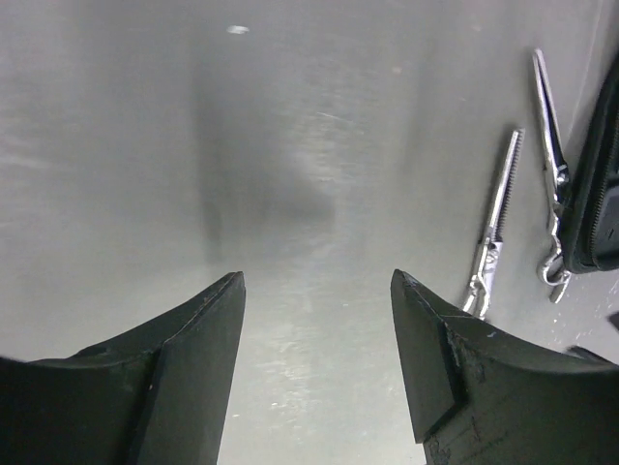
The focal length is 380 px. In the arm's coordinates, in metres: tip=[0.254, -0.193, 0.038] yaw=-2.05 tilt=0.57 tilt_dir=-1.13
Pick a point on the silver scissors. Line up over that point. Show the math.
Silver scissors: at (553, 273)
Where the gripper would land: (296, 252)
Error right in the image ≈ 0.176 m
Error up in the image ≈ -0.050 m
Image right, in the arm's axes = (cos(yaw), sin(yaw)) = (cos(-2.05), sin(-2.05)) = (-0.461, -0.887)
Image up, in the arm's axes = (-sin(yaw), cos(yaw)) = (0.887, -0.461)
Move = error right * image right + error up * image up = 0.176 * (-0.461, -0.887) + (-0.050) * (0.887, -0.461) = (-0.125, -0.133) m
New position = tip + move = (0.254, -0.193) + (-0.125, -0.133) = (0.129, -0.326) m
Length of the move = sqrt((-0.125)^2 + (-0.133)^2) = 0.183 m
Lined up to begin with (within 0.02 m)? 0.183 >= 0.02, so no
